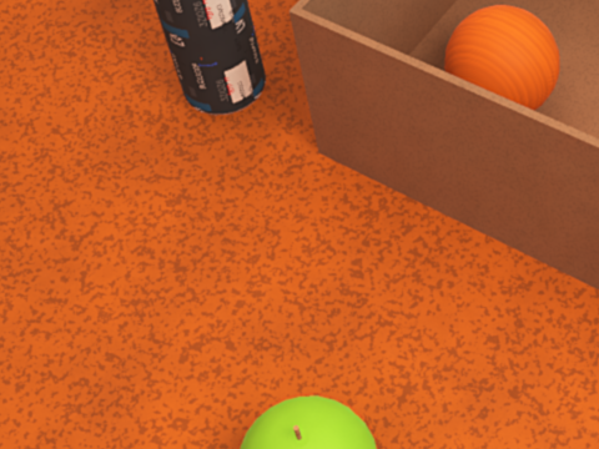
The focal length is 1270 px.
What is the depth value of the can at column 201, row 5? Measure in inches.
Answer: 28
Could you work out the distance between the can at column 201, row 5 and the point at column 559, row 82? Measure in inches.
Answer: 9
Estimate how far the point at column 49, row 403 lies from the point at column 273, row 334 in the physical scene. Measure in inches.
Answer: 5
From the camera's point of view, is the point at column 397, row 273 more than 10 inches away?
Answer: Yes.
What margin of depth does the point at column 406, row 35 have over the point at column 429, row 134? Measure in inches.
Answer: 4
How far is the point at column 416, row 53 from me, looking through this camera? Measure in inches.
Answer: 32
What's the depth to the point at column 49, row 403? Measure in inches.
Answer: 27
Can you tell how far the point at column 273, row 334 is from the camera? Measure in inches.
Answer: 28
